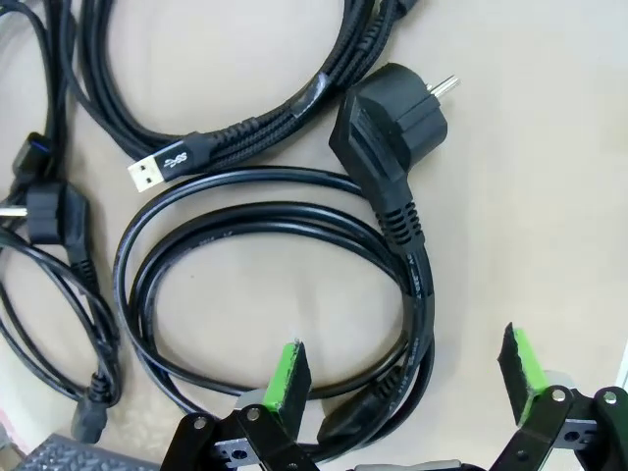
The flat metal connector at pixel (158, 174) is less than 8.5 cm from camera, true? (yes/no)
no
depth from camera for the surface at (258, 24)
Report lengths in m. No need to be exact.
0.14 m.
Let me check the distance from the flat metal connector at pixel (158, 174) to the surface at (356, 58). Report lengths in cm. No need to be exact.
approx 10 cm
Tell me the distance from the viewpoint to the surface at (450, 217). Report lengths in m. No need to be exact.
About 0.15 m.
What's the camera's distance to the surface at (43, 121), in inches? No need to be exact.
It's roughly 7 in from the lens.
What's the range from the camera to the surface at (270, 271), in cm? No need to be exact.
I'd say 17 cm.
